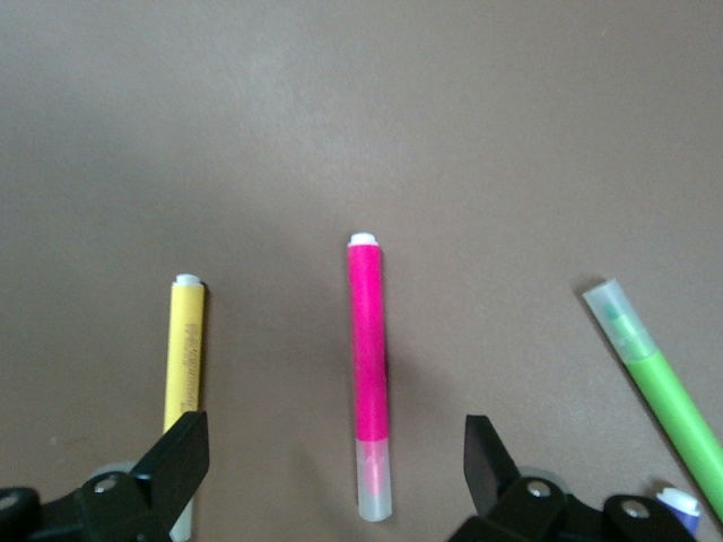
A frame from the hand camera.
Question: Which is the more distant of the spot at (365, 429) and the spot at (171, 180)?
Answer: spot at (171, 180)

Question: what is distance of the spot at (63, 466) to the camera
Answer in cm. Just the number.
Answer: 23.3

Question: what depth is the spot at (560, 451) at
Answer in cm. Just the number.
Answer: 19.5

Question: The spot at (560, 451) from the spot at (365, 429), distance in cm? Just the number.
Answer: 8.8

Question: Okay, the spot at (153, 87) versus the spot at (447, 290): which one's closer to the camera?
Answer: spot at (447, 290)

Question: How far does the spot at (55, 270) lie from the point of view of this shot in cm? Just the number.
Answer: 24.7

